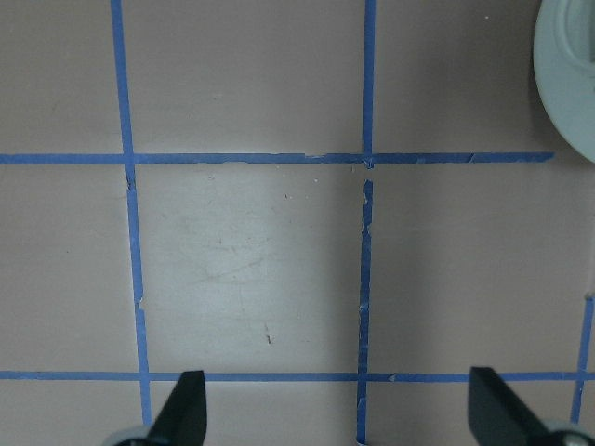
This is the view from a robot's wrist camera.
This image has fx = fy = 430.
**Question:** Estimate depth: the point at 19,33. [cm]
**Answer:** 40.8 centimetres

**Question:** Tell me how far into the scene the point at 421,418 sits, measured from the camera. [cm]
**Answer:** 48.4 centimetres

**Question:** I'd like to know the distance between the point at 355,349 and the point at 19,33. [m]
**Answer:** 0.461 metres

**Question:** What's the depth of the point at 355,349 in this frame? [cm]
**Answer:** 46.8 centimetres

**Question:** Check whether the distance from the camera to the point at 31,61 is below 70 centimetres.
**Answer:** yes

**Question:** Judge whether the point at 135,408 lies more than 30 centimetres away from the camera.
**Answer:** yes

